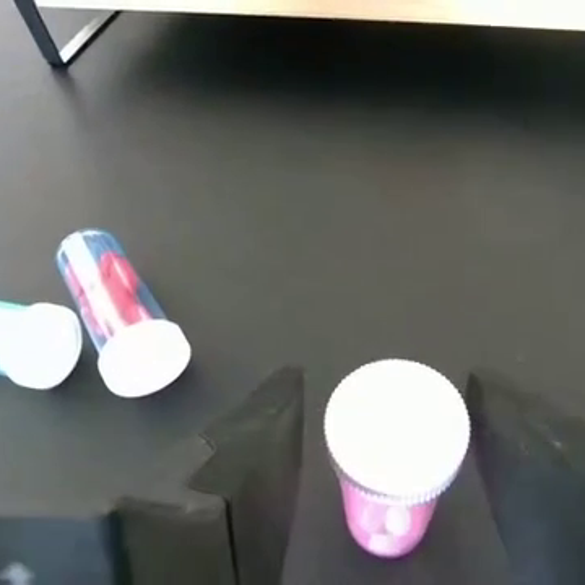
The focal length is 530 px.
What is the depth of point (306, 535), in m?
0.142
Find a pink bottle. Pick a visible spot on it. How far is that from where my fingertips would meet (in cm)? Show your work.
Where the fingertips would meet: at (388, 389), depth ≈ 11.0 cm
Pink bottle: at (397, 429), depth ≈ 9.4 cm
Forward = object depth - fingertip depth = 9.4 - 11.0 = -1.6 cm
Right of the fingertips ≈ 0.0 cm
Down from the fingertips ≈ 0.5 cm
Distance = √(forward² + right² + down²) = √((-1.6)² + 0.0² + 0.5²) = 1.7 cm
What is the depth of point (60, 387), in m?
0.172
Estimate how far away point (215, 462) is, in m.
0.066
